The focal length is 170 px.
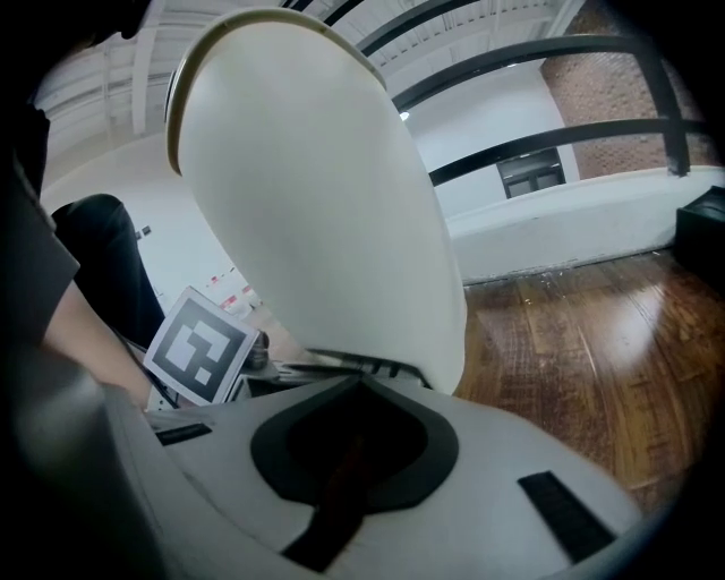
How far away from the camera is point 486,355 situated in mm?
220

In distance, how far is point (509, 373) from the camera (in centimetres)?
17.8

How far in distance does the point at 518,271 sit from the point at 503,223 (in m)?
0.12

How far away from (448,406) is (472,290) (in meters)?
0.37

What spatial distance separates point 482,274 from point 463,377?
28.0 cm

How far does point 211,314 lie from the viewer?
106 mm

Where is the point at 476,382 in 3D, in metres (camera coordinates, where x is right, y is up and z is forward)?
(0.157, -0.129, 0.194)

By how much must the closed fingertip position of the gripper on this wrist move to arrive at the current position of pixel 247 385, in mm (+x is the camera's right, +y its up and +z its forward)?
(-86, -25, 6)

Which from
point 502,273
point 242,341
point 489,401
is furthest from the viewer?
point 502,273

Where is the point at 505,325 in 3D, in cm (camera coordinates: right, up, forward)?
(24.8, -6.4, 24.3)

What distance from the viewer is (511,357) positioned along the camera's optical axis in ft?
0.64

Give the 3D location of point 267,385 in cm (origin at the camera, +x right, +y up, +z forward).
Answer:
(-8.2, -8.4, 12.6)

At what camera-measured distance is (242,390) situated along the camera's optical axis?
0.357 ft

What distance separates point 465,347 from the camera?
0.25 metres

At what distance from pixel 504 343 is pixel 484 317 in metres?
0.07

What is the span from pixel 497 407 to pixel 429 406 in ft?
0.59

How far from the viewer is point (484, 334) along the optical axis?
252 mm

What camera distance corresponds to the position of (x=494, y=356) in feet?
0.69

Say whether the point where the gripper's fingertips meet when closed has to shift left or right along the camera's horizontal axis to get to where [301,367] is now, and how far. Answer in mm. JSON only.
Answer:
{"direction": "left", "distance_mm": 68}

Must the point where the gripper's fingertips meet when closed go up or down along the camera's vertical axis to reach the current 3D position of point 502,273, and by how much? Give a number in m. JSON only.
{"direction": "up", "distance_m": 0.090}

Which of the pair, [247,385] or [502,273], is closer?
[247,385]

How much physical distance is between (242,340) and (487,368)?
295mm

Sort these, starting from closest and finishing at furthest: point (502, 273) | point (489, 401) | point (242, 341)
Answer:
point (242, 341), point (489, 401), point (502, 273)

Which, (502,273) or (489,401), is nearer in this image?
(489,401)

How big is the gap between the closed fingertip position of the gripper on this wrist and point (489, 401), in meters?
0.20

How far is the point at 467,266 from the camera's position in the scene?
38.9 centimetres
